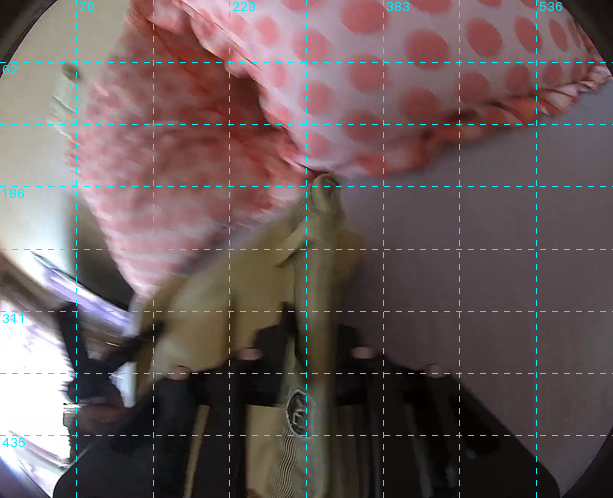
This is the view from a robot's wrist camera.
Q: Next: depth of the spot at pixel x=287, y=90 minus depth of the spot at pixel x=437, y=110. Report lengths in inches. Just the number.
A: 1.3
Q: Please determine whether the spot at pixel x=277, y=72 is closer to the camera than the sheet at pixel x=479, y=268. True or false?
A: false
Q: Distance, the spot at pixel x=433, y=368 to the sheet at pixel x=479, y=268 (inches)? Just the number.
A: 2.1
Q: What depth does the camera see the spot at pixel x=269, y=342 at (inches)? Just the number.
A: 3.4
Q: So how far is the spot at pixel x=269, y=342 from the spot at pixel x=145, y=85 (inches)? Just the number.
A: 13.8
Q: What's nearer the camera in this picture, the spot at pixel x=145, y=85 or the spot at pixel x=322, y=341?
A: spot at pixel x=322, y=341
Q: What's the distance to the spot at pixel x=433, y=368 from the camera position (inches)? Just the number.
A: 2.8
